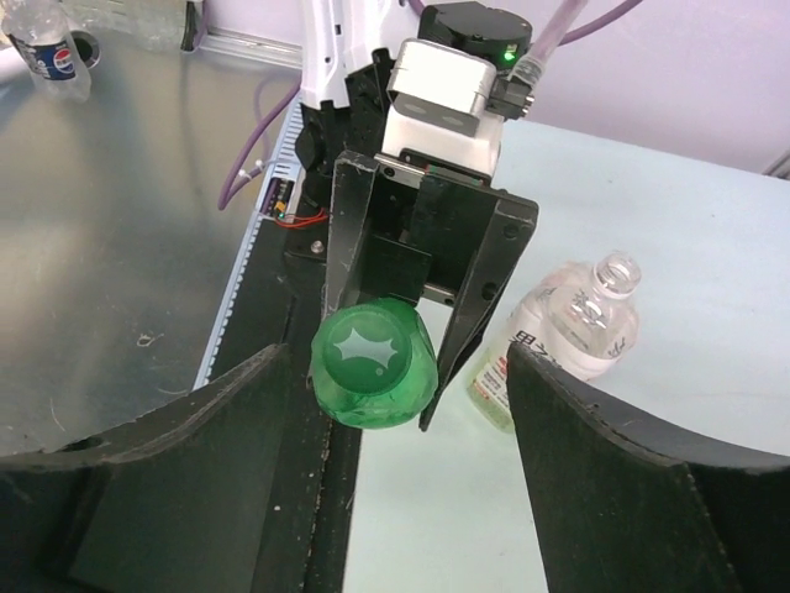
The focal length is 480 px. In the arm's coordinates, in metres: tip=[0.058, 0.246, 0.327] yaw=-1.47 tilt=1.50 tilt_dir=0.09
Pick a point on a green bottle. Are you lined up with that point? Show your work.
Green bottle: pixel (374, 361)
Spot straight below the gripper: (390, 370)
Gap right in the image ≈ -0.006 m
Gap up in the image ≈ 0.003 m
Image right, in the arm's axes = (cos(yaw), sin(yaw)) = (cos(-1.47), sin(-1.47)) = (0.101, -0.995)
Image up, in the arm's axes = (-sin(yaw), cos(yaw)) = (0.995, 0.101)
Move = gap right × image right + gap up × image up = -0.006 × (0.101, -0.995) + 0.003 × (0.995, 0.101) = (0.002, 0.006) m
Goal = tip + move = (0.058, 0.246) + (0.002, 0.006) = (0.060, 0.252) m
Length of the move = √(0.002² + 0.006²) = 0.006 m
Lined up (within 0.02 m)? 0.006 < 0.02, so yes
